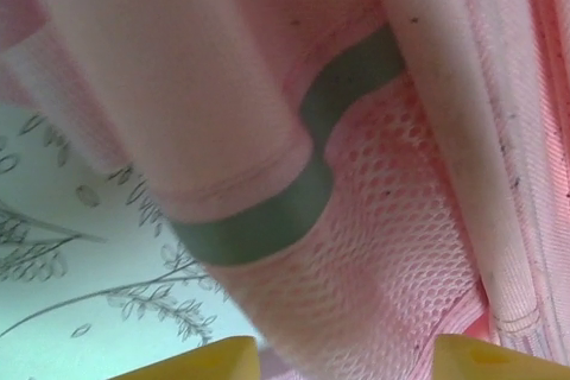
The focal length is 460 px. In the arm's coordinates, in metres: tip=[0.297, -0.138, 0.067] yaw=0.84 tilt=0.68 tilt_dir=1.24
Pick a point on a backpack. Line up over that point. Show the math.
Backpack: at (417, 120)
Where the gripper would land: (335, 347)
Error right in the picture ≈ 0.024 m
Error up in the picture ≈ 0.046 m
Picture right, in the arm's axes = (cos(yaw), sin(yaw)) = (cos(0.84), sin(0.84)) = (0.667, 0.745)
Picture up, in the arm's axes = (-sin(yaw), cos(yaw)) = (-0.745, 0.667)
Move = error right × picture right + error up × picture up = 0.024 × (0.667, 0.745) + 0.046 × (-0.745, 0.667) = (-0.018, 0.049) m
New position = tip + move = (0.297, -0.138) + (-0.018, 0.049) = (0.279, -0.089) m
Distance to move = √((-0.018)² + 0.049²) = 0.052 m
Lined up already (within 0.02 m)? 0.052 ≥ 0.02, so no
